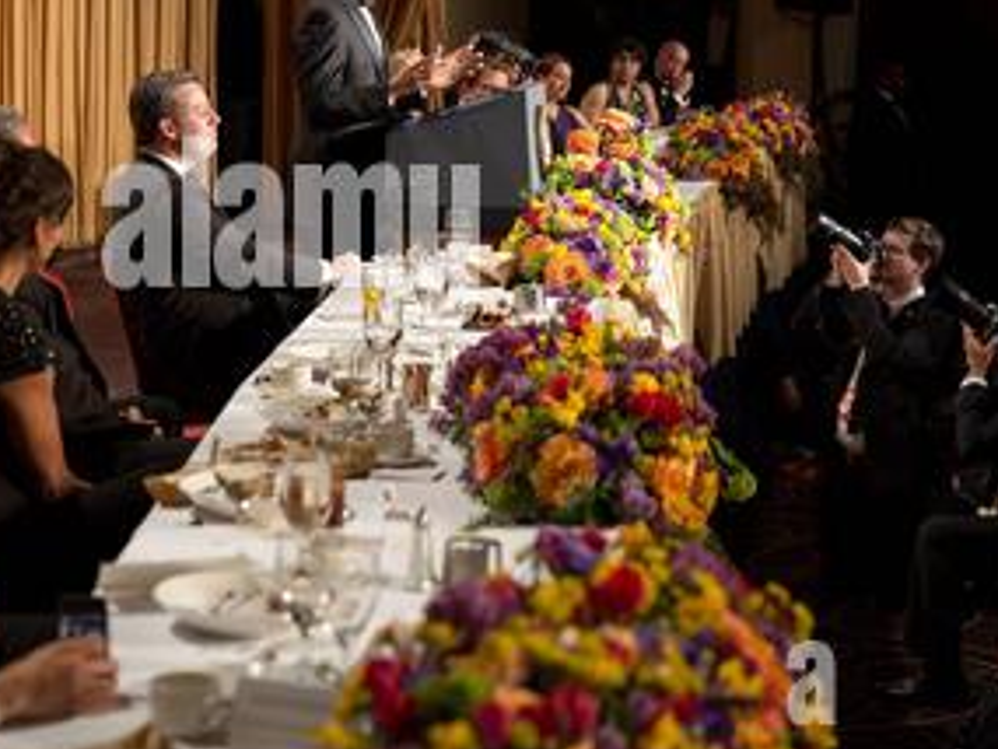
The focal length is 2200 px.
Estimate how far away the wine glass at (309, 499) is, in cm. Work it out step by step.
Opposite edges: (306, 454), (306, 535)
Physical span ≈ 10.3 cm
Apparent span = 535 - 454 = 81 px
Depth = focal length × physical span / apparent span = 2200 × 10.3 / 81 = 279.8 cm
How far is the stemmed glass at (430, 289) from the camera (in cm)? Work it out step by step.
Opposite edges: (427, 253), (428, 317)
Physical span ≈ 14.9 cm
Apparent span = √((428 - 427)² + (317 - 253)²) = 64 px
Depth = focal length × physical span / apparent span = 2200 × 14.9 / 64 = 512.2 cm
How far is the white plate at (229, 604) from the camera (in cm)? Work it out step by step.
Opposite edges: (152, 590), (289, 621)
Physical span ≈ 17.4 cm
Apparent span = √((289 - 152)² + (621 - 590)²) = 140 px
Depth = focal length × physical span / apparent span = 2200 × 17.4 / 140 = 273.4 cm
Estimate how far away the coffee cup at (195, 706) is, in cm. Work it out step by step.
Opposite edges: (149, 703), (231, 703)
Physical span ≈ 8.7 cm
Apparent span = 231 - 149 = 82 px
Depth = focal length × physical span / apparent span = 2200 × 8.7 / 82 = 233.4 cm
